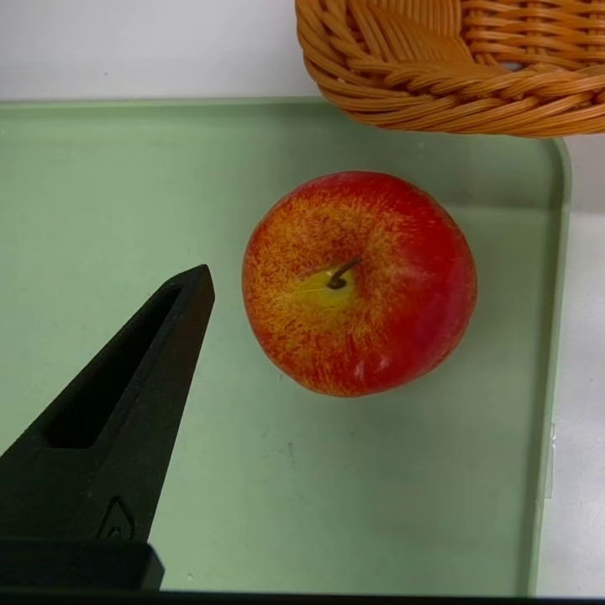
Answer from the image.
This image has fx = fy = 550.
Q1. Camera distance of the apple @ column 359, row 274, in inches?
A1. About 6.6 in

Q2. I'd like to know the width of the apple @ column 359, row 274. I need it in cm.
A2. About 7.5 cm

